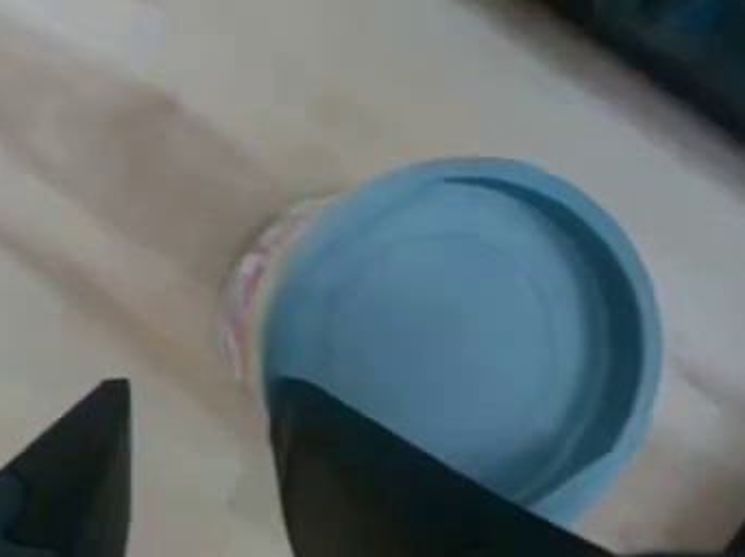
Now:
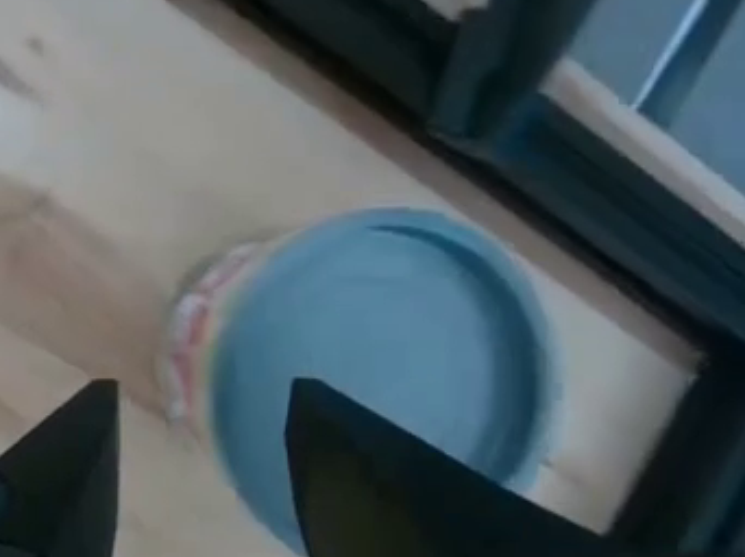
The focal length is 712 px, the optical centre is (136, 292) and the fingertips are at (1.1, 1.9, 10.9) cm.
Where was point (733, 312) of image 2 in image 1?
out of view
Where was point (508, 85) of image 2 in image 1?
out of view
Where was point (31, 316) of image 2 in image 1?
[148, 221]
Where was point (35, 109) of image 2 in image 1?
[155, 7]
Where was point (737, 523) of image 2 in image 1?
out of view
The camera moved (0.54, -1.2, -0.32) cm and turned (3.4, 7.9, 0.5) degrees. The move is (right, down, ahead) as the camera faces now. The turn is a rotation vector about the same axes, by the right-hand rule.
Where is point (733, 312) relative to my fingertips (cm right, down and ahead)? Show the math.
Same point in image 1: out of view, so can't triangulate
Depth by eye ≈ 18.0 cm
Right of the camera ≈ 15.3 cm
Down from the camera ≈ 0.5 cm
From the fingertips = (right, down, depth) - fingertips = (15.3, 0.5, 18.0) - (1.1, 1.9, 10.9) = (14.2, -1.4, 7.1) cm
Between the fingers? no
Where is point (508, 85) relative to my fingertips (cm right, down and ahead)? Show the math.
Same point in image 1: out of view, so can't triangulate
Depth by eye ≈ 15.8 cm
Right of the camera = (x - centre x) * depth / focal length = (508 - 136) * 15.8 / 712 = 8.3 cm
Down from the camera = (y - centre y) * depth / focal length = (85 - 292) * 15.8 / 712 = -4.6 cm
From the fingertips = (right, down, depth) - fingertips = (8.3, -4.6, 15.8) - (1.1, 1.9, 10.9) = (7.2, -6.5, 4.9) cm
Between the fingers? no
